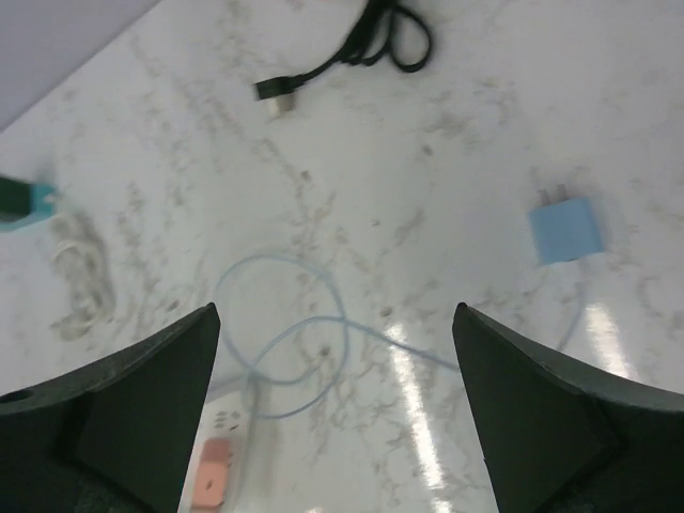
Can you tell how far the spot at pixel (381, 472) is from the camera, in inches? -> 15.0 in
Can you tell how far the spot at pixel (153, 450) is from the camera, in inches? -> 3.9 in
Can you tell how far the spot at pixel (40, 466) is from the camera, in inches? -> 2.4 in
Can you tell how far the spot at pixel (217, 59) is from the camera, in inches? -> 19.7 in
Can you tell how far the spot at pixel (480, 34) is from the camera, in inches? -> 14.1 in
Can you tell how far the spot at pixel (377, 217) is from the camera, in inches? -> 15.5 in
